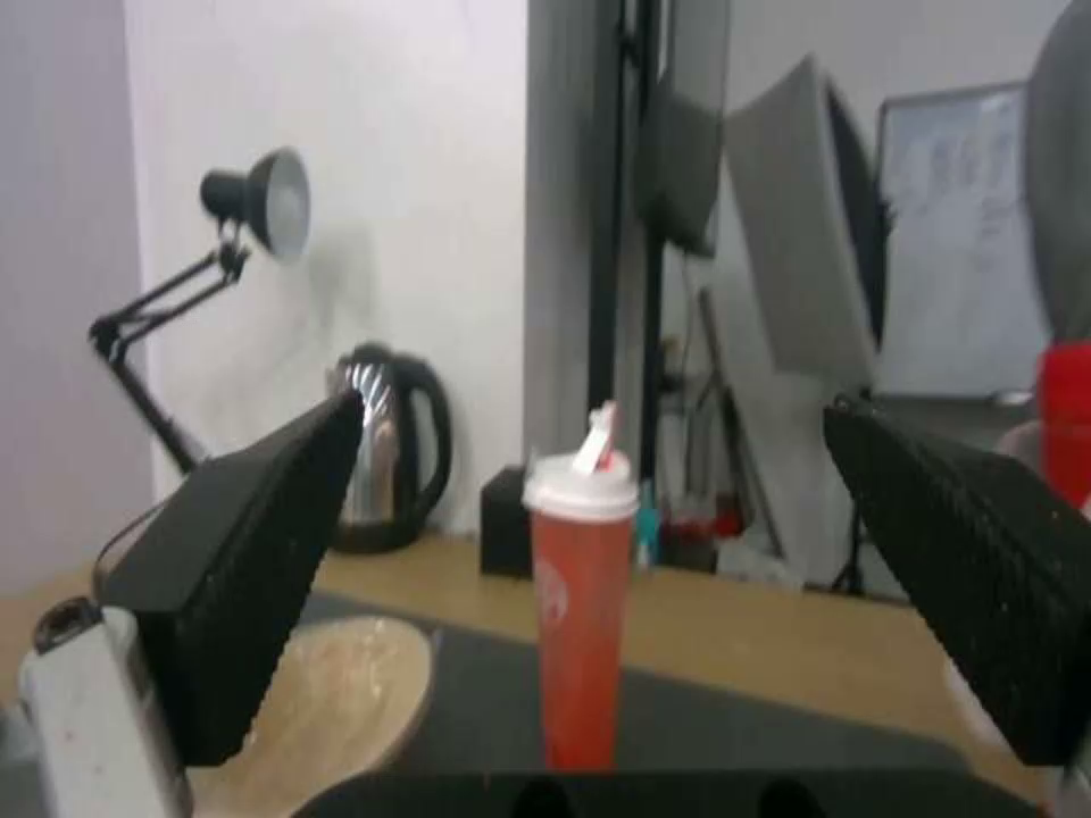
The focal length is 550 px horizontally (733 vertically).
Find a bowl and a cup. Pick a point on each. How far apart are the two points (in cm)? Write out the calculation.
Bowl: pixel (341, 704), depth ≈ 45.9 cm
Cup: pixel (582, 612), depth ≈ 40.3 cm
Gap in the image plane ≈ 21.1 cm
Depth gap = 45.9 − 40.3 = 5.6 cm
Straight-line distance = √(gap in the image plane² + depth gap²) = √(21.1² + 5.6²) = 21.8 cm
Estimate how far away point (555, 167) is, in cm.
92.5
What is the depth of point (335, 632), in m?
0.482
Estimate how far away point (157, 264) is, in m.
1.122
